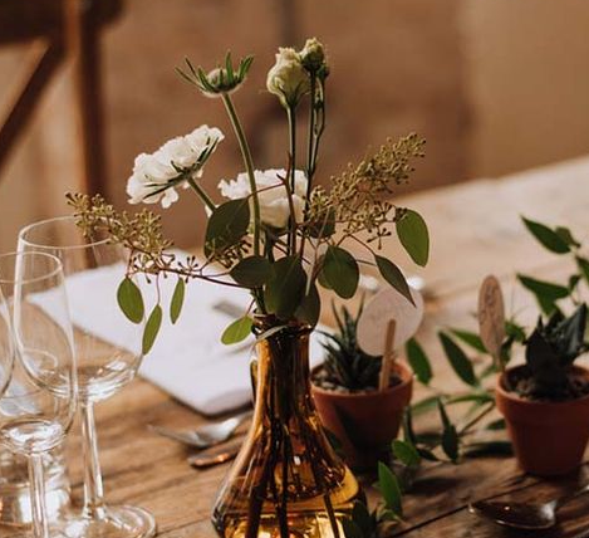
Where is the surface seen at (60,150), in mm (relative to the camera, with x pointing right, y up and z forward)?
(-550, 279, 3205)

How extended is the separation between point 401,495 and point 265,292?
275 millimetres

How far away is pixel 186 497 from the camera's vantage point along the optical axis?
1.23m

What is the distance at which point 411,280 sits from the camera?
5.29 feet

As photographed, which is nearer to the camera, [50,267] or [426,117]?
[50,267]

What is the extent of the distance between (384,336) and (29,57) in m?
2.19

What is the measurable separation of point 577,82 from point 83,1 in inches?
98.1

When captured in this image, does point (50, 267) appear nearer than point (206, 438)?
Yes

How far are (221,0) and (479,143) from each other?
1.13 metres

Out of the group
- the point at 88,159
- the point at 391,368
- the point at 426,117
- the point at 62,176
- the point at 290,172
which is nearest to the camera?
the point at 290,172

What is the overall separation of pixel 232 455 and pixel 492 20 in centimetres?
309

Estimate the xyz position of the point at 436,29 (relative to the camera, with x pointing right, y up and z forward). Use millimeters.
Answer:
(395, 665, 3773)

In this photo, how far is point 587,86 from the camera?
14.7 feet

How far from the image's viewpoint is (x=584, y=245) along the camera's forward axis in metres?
1.85

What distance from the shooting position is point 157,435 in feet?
4.44

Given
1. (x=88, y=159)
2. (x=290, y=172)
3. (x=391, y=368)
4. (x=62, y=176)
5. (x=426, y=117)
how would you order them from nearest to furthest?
(x=290, y=172), (x=391, y=368), (x=88, y=159), (x=62, y=176), (x=426, y=117)

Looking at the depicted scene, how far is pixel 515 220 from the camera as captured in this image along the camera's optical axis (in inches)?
76.8

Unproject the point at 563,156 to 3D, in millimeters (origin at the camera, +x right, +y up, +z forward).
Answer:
(891, 372, 4487)

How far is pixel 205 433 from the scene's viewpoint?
134 cm

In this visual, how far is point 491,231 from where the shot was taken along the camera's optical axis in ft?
6.27

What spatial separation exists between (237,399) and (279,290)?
0.41 m

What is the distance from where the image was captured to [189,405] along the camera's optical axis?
4.61 feet

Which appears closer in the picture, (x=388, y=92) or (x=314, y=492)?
(x=314, y=492)
